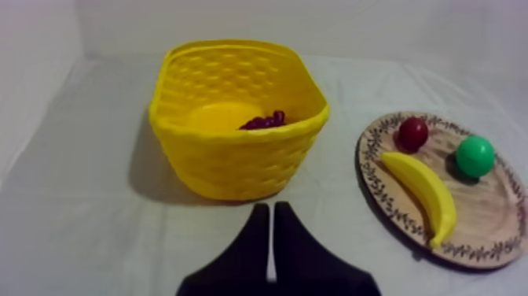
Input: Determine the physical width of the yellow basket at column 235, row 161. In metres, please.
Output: 0.176 m, roughly.
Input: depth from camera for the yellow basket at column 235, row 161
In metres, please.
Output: I'd say 0.292 m.
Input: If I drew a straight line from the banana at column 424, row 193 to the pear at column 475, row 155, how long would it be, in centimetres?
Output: That's roughly 12.1 cm.
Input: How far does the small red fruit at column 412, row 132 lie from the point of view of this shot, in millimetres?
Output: Looks like 426 mm.
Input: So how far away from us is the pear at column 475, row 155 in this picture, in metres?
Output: About 0.375 m from the camera.
